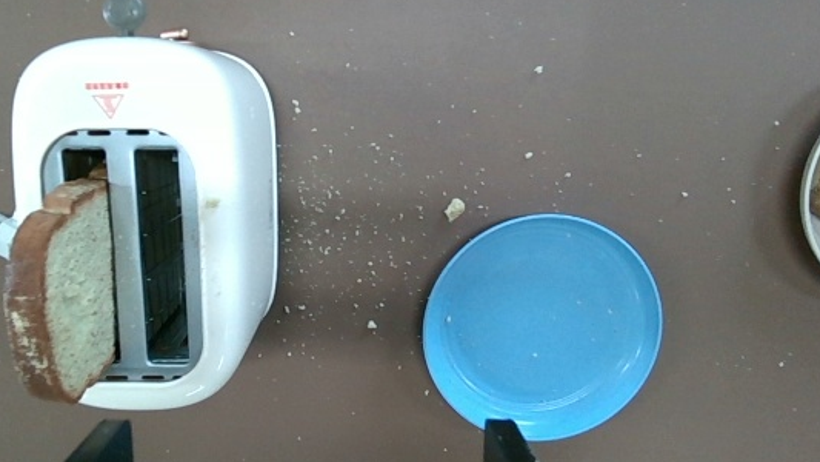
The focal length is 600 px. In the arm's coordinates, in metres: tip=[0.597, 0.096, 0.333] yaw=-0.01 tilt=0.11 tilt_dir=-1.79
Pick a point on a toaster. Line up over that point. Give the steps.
Toaster: at (174, 114)
Spot straight below the gripper: (344, 202)
Error right in the image ≈ -0.088 m
Error up in the image ≈ 0.081 m
Image right, in the arm's axes = (cos(yaw), sin(yaw)) = (cos(-0.01), sin(-0.01)) = (1.000, -0.010)
Image up, in the arm's axes = (-sin(yaw), cos(yaw)) = (0.010, 1.000)
Move = error right * image right + error up * image up = -0.088 * (1.000, -0.010) + 0.081 * (0.010, 1.000) = (-0.087, 0.082) m
Target = tip + move = (0.597, 0.096) + (-0.087, 0.082) = (0.510, 0.178) m
Length of the move = sqrt((-0.087)^2 + 0.082^2) = 0.120 m
Lined up before moving (within 0.02 m)? 0.120 >= 0.02, so no
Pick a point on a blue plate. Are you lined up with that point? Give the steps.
Blue plate: at (543, 334)
Spot straight below the gripper: (344, 202)
Error right in the image ≈ 0.169 m
Error up in the image ≈ -0.118 m
Image right, in the arm's axes = (cos(yaw), sin(yaw)) = (cos(-0.01), sin(-0.01)) = (1.000, -0.010)
Image up, in the arm's axes = (-sin(yaw), cos(yaw)) = (0.010, 1.000)
Move = error right * image right + error up * image up = 0.169 * (1.000, -0.010) + (-0.118) * (0.010, 1.000) = (0.168, -0.120) m
Target = tip + move = (0.597, 0.096) + (0.168, -0.120) = (0.765, -0.024) m
Length of the move = sqrt(0.168^2 + (-0.120)^2) = 0.206 m
Lined up (within 0.02 m)? 0.206 >= 0.02, so no
